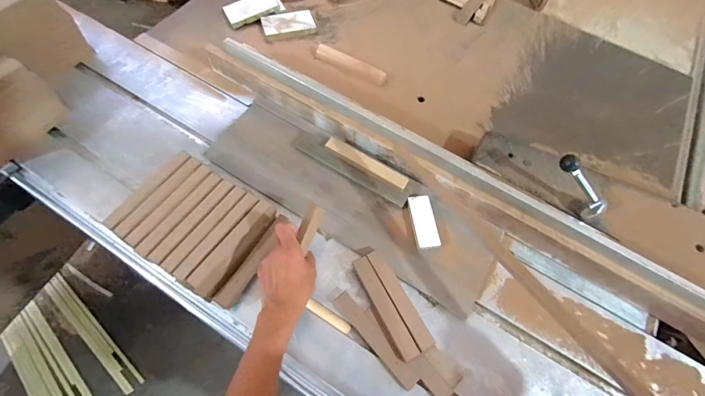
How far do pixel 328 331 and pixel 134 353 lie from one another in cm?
108.3

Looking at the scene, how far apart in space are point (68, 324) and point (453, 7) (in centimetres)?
166.5

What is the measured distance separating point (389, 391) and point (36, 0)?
0.95 m

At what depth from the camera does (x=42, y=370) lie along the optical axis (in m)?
1.17

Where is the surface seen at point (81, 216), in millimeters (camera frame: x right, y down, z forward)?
(-501, 35, 628)

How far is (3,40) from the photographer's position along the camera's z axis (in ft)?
2.06

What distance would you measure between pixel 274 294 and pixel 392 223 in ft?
0.86

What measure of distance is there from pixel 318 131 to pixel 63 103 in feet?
1.67

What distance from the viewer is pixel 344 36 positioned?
84.5 cm

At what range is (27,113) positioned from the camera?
63.4 cm

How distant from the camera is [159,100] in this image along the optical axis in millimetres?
733

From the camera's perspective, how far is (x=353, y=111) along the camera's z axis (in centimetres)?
63.7

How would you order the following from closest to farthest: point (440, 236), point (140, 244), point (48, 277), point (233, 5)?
point (140, 244) < point (440, 236) < point (233, 5) < point (48, 277)

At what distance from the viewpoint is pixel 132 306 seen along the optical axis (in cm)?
129.5

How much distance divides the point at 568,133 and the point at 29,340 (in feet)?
5.96

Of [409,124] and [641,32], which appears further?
[641,32]

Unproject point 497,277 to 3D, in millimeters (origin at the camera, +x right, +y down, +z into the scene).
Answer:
(257, 140, 601)

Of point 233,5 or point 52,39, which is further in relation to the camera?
point 233,5

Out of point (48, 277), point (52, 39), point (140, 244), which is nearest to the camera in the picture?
point (140, 244)

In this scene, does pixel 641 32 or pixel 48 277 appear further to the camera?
pixel 48 277

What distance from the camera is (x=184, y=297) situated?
0.58 m

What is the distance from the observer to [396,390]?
1.694 ft

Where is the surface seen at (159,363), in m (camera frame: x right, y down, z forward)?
(-0.694, 0.596, 1.224)
